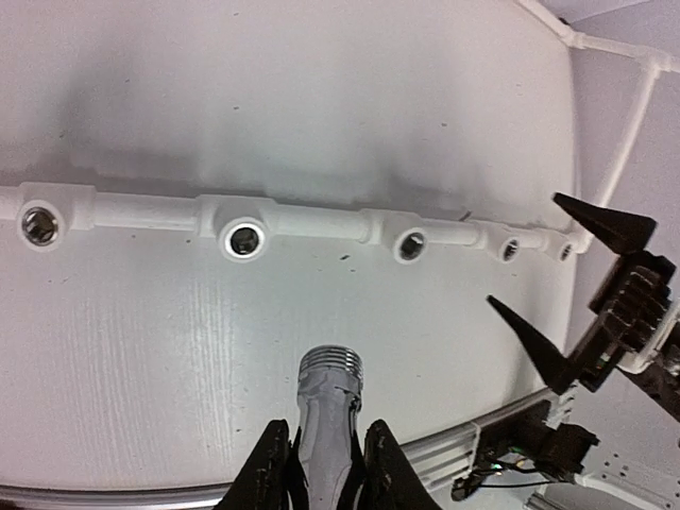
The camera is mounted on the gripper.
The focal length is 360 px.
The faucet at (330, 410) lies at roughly eight centimetres from the camera.
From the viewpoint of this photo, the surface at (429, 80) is thirty-nine centimetres away.
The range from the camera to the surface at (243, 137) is thirty centimetres.
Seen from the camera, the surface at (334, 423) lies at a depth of eight centimetres.
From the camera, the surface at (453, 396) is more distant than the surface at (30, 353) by twenty-two centimetres.
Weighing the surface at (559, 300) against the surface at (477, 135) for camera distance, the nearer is the surface at (477, 135).
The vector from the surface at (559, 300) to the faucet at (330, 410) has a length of sixty-two centimetres.
